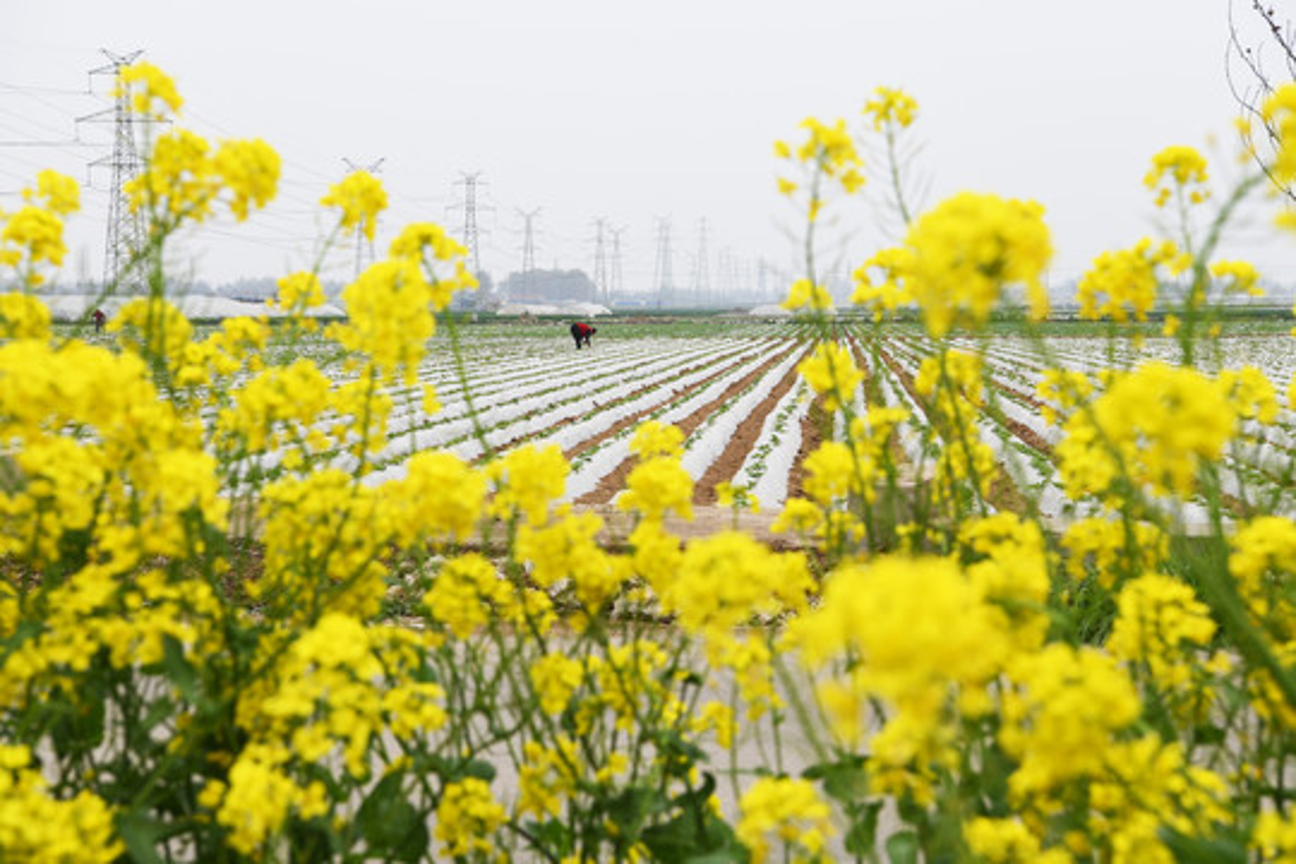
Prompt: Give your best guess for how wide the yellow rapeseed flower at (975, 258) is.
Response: 5.8 cm

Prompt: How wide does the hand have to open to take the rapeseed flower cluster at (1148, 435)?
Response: 5.0 cm

